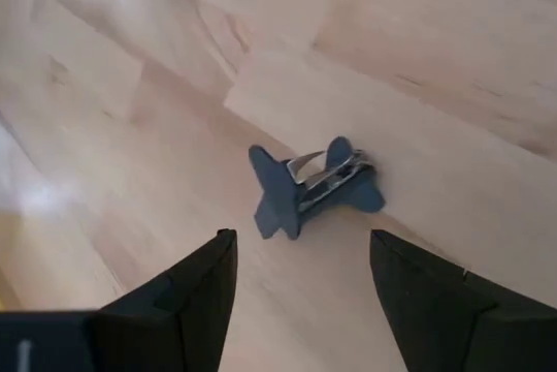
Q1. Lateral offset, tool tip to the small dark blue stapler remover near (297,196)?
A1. Left: 0.3 cm

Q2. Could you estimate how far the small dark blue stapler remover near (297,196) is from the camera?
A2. 11.6 cm

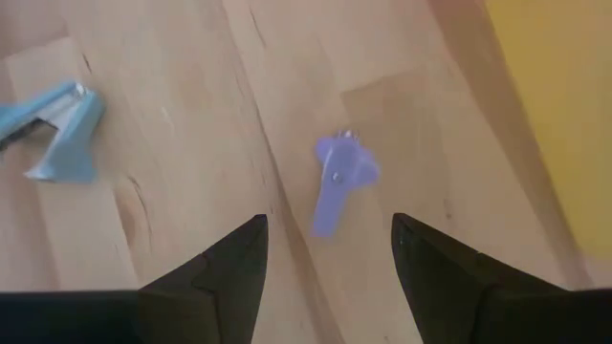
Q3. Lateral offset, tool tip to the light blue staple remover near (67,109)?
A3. Left: 13.6 cm

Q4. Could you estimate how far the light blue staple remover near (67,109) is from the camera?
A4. 16.3 cm

